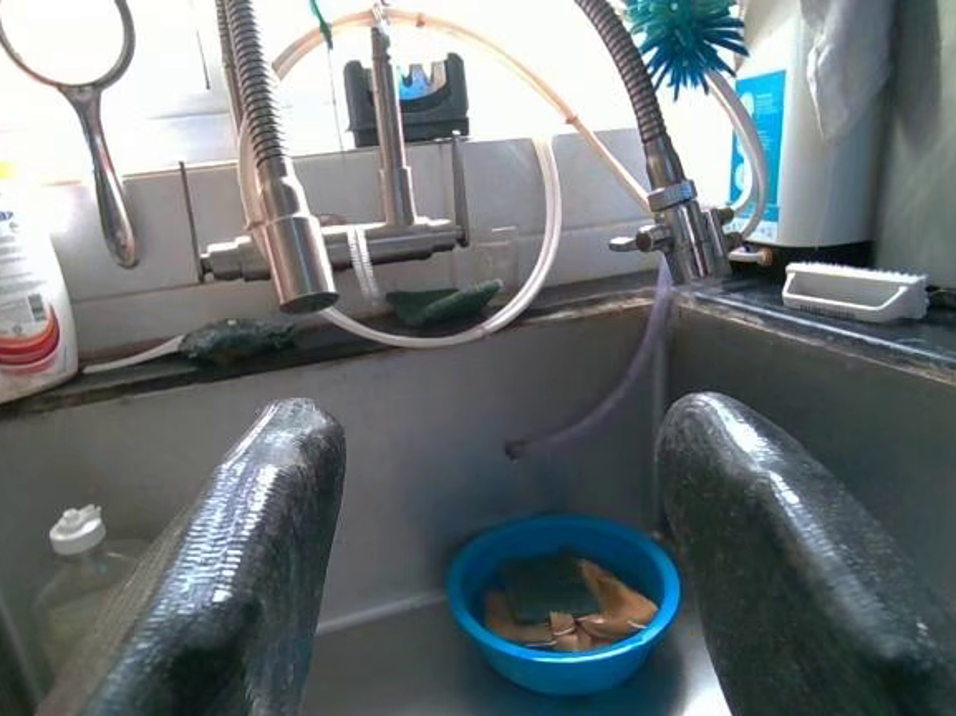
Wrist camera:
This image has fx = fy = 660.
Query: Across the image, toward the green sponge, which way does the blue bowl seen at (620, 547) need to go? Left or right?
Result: Left
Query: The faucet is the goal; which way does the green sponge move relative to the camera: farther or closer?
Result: Closer
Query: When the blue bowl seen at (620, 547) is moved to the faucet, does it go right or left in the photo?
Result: Left
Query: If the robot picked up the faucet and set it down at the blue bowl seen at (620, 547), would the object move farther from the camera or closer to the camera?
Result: Farther
